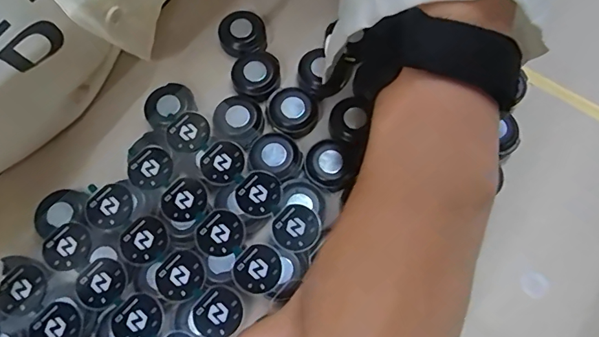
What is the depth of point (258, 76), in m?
0.267
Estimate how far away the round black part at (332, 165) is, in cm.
25.2
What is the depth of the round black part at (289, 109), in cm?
26.4
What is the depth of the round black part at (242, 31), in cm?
28.1
